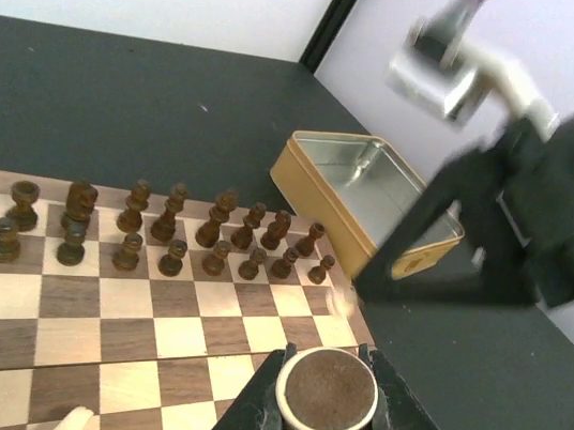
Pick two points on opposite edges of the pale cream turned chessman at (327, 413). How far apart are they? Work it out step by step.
Actual span ~ 1.5 cm
Opposite edges: (288, 429), (377, 394)
Apparent span = sqrt((377 - 288)**2 + (429 - 394)**2) = 96 px
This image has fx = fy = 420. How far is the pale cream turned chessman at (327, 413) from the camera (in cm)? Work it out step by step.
Distance from the camera = focal length * actual span / apparent span = 420 * 1.5 / 96 = 6.6 cm
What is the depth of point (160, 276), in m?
0.288
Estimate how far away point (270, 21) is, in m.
0.711
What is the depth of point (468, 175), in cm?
16.5
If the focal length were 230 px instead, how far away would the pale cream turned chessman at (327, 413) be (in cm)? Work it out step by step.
Distance from the camera = focal length * actual span / apparent span = 230 * 1.5 / 96 = 3.6 cm
